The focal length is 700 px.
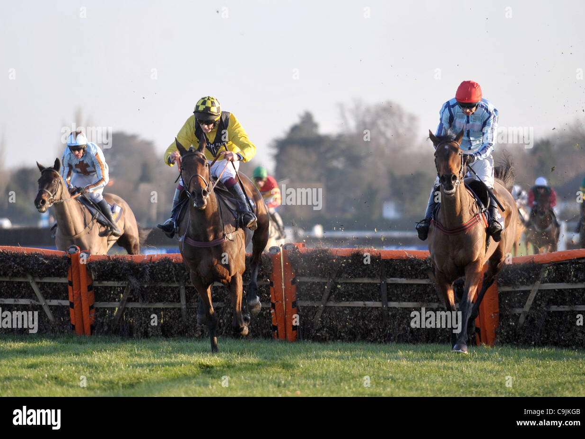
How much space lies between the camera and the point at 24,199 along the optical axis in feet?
149

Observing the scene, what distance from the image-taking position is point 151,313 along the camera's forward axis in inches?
320

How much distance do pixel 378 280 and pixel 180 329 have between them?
2.37m

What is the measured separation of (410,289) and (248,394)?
3373 mm

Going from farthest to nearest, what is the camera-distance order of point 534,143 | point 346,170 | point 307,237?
point 346,170 > point 534,143 > point 307,237

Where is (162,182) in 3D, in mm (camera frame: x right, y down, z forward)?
(-7976, -2285, 42859)

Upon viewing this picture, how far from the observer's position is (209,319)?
277 inches

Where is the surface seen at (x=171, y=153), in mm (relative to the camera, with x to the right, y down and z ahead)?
(-1221, -666, 7023)

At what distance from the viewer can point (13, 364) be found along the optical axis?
623 centimetres

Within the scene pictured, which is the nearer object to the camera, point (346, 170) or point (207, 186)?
point (207, 186)

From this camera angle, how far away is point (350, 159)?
37.8 m

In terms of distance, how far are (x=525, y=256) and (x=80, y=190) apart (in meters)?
6.31

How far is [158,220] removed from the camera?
1593 inches

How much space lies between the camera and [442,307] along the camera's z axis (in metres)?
7.63

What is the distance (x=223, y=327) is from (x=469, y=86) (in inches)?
152

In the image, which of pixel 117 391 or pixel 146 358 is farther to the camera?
pixel 146 358

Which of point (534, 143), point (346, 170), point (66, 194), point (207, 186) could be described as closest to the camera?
point (207, 186)

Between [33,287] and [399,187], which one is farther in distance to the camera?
[399,187]

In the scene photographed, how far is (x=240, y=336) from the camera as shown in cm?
795

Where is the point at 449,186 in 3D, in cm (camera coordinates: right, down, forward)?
(143, -30, 633)

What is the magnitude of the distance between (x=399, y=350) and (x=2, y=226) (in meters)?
26.5

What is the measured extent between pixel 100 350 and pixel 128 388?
6.37ft

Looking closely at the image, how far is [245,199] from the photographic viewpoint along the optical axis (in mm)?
7351
